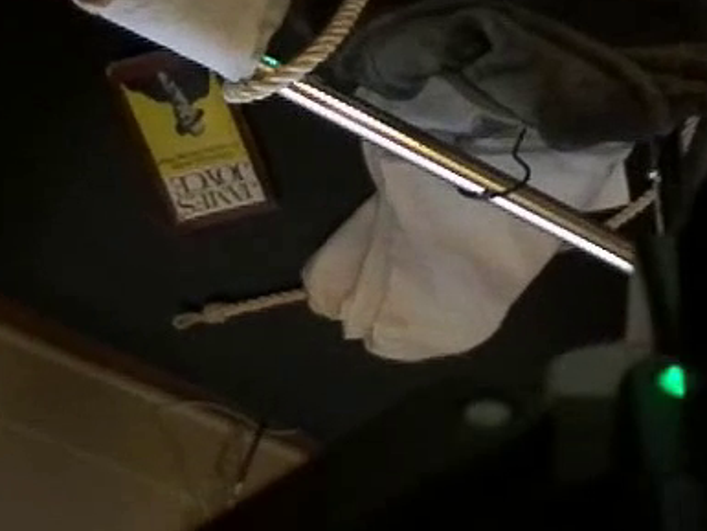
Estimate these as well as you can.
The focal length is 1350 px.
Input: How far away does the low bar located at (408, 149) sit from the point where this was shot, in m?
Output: around 0.847 metres
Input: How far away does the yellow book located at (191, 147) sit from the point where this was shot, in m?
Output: around 1.317 metres
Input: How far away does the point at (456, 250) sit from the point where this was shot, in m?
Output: around 1.265 metres
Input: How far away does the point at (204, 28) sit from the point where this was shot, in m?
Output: around 0.818 metres
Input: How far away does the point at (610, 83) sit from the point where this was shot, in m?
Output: around 0.916 metres
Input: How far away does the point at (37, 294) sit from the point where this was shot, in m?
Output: around 1.444 metres
